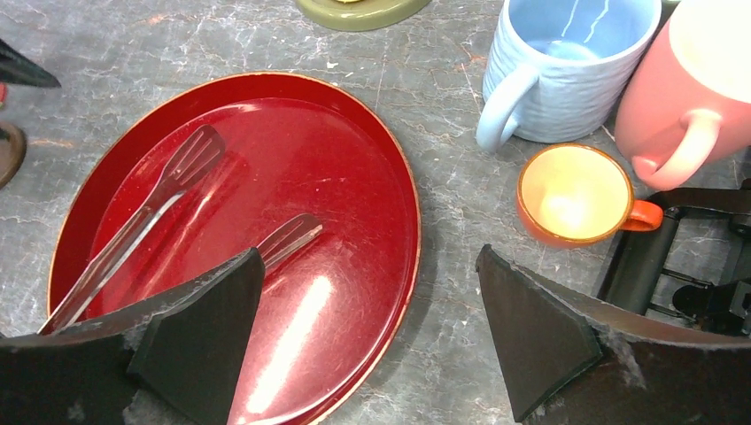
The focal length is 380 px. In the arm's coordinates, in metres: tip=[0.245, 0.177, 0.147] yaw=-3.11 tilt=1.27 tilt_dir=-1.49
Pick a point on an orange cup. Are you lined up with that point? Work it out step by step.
Orange cup: at (576, 195)
Where the gripper would land if lowered vertically: (400, 301)
Error right in the image: about 0.111 m
Error up in the image: about 0.057 m
Image right, in the arm's axes = (cos(yaw), sin(yaw)) = (cos(-3.11), sin(-3.11)) = (-1.000, -0.032)
Image up, in the arm's axes = (-sin(yaw), cos(yaw)) = (0.032, -1.000)
Move = error right * image right + error up * image up = 0.111 * (-1.000, -0.032) + 0.057 * (0.032, -1.000) = (-0.109, -0.061) m
Goal = tip + move = (0.245, 0.177) + (-0.109, -0.061) = (0.136, 0.116) m
Distance to move = sqrt((-0.109)^2 + (-0.061)^2) = 0.125 m
Lined up (within 0.02 m)? 0.125 >= 0.02, so no
